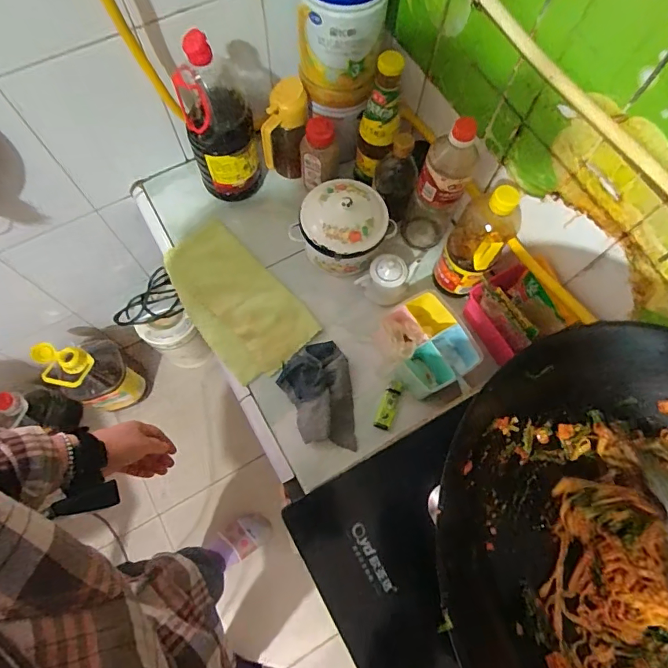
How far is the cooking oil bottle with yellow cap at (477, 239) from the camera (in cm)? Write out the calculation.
Endpoints: (517, 188), (437, 287)
Physical size ≈ 20.1 cm
Apparent size = √((517 − 437)² + (287 − 188)²) = 127 px
Focal length ≈ 450 px
Distance from the camera = focal length × physical size ÷ apparent size = 450 × 20.1 ÷ 127 = 71.2 cm
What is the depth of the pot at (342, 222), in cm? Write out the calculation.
Endpoints: (373, 188), (312, 262)
Physical size ≈ 17.0 cm
Apparent size = √((373 − 312)² + (262 − 188)²) = 96 px
Distance from the camera = focal length × physical size ÷ apparent size = 450 × 17.0 ÷ 96 = 79.7 cm
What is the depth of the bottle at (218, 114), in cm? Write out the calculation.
Endpoints: (193, 27), (242, 200)
Physical size ≈ 30.1 cm
Apparent size = √((242 − 193)² + (200 − 27)²) = 180 px
Distance from the camera = focal length × physical size ÷ apparent size = 450 × 30.1 ÷ 180 = 75.2 cm
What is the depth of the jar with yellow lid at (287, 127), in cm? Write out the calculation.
Endpoints: (295, 76), (281, 176)
Physical size ≈ 18.4 cm
Apparent size = √((295 − 281)² + (176 − 76)²) = 101 px
Distance from the camera = focal length × physical size ÷ apparent size = 450 × 18.4 ÷ 101 = 82.0 cm
